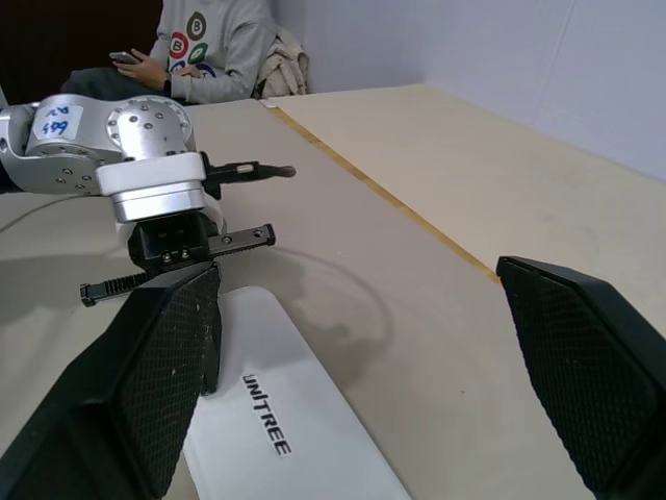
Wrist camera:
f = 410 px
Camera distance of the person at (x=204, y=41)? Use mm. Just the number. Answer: 1257
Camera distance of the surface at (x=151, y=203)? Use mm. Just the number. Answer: 205
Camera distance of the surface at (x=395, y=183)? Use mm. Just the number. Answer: 513
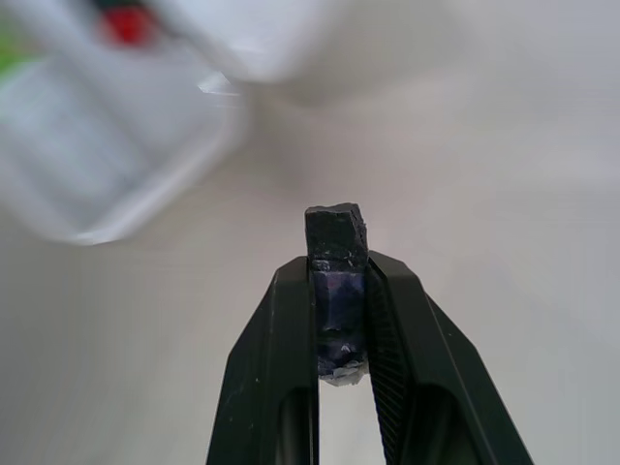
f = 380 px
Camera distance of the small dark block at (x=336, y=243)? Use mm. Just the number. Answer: 86
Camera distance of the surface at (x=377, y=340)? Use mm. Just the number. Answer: 75
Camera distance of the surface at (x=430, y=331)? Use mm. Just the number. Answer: 65
